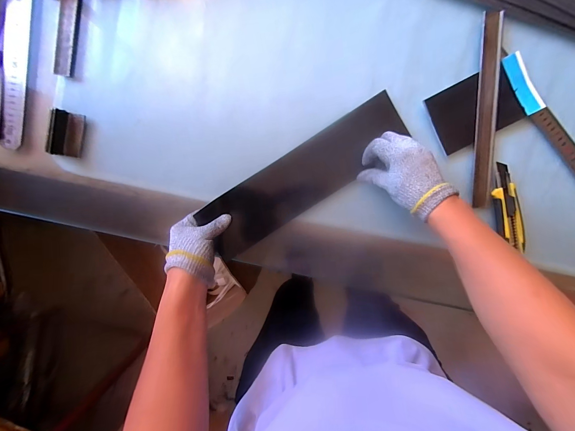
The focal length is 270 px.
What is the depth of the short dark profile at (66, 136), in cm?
45.0
